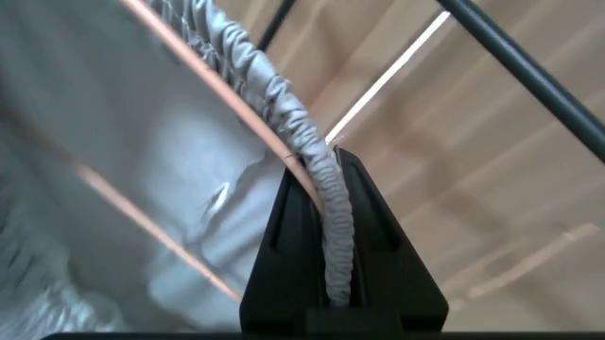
For this image, determine the depth of pixel [537, 201]. Give it in millimetres. It's about 519 millimeters away.
For this image, determine the depth of pixel [475, 292]. Give it in millimetres. It's about 658 millimeters away.
For this image, determine the depth of pixel [457, 269]. Give it in millimetres. It's about 658 millimeters away.
For this image, determine the depth of pixel [381, 94]. Give it in millimetres. It's about 595 millimeters away.
For this image, determine the depth of pixel [586, 265]. Give it in millimetres. It's about 518 millimeters away.
For this image, determine the depth of pixel [587, 256]. Give it in millimetres. It's about 511 millimeters away.
